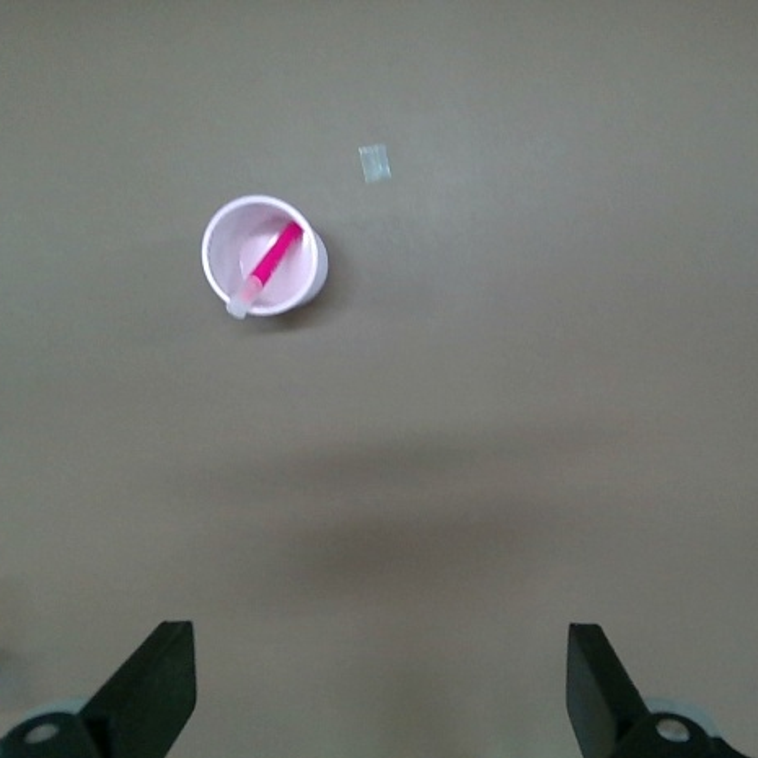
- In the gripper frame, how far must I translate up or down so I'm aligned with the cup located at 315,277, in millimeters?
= up by 131
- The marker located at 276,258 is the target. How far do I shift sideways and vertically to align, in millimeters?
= left by 117 / up by 148
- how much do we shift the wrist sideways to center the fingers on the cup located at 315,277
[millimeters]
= left by 82
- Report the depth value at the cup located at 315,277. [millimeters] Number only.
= 530
